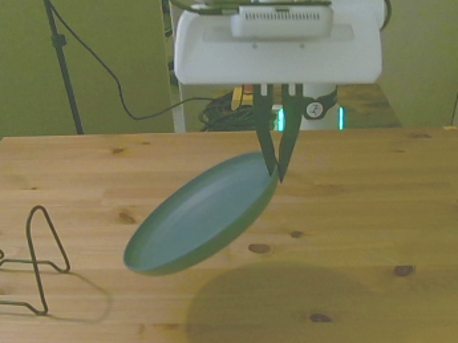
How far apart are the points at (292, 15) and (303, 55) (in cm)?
3.9
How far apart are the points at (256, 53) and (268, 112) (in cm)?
5.8
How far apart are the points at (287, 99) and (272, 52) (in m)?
0.047
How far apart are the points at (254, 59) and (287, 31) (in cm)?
4.0
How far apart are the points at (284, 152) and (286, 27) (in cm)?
12.1
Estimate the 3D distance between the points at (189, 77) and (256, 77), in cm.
6.5
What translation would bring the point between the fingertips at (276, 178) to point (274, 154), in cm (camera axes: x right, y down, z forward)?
-0.4, -2.4, -1.7
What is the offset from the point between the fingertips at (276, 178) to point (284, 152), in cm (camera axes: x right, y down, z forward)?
0.7, -2.7, -1.8
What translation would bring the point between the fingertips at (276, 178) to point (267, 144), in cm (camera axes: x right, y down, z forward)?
-1.1, -3.5, -1.9
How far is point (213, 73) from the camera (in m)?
0.494
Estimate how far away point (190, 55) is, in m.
0.491
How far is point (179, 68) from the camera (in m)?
0.492
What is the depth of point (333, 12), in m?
0.480
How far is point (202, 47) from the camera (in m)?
0.489
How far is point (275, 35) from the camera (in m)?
0.488
